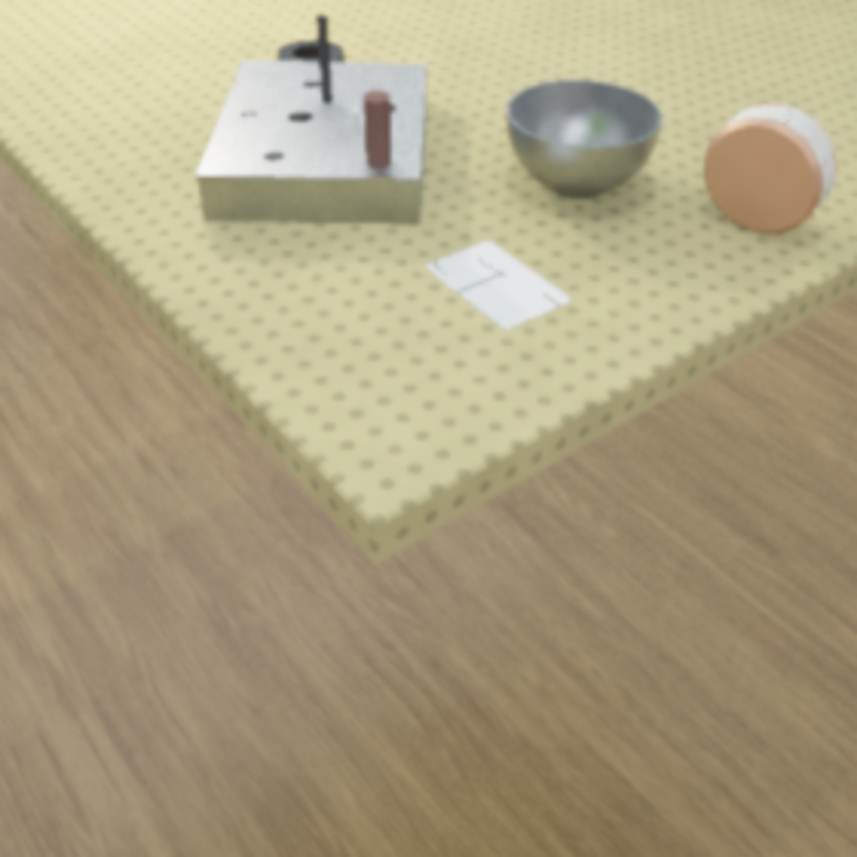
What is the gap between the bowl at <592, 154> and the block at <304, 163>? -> About 6.1 cm
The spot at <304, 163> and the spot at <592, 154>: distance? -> About 19.8 cm
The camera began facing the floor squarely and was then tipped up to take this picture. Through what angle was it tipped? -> About 48 deg
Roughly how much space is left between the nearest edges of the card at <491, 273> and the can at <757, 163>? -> About 14.7 cm
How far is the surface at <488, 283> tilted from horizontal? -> About 0 deg
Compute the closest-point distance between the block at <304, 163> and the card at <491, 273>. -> About 4.5 cm
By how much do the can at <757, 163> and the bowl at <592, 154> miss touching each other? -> About 3.5 cm
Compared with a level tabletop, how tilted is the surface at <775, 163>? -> About 90 deg
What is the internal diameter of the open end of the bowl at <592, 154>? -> About 10.7 cm
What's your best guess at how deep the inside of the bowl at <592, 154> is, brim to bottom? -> About 5.4 cm
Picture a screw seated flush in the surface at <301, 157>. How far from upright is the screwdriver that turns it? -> About 0 deg
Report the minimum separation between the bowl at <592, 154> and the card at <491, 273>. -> About 6.5 cm
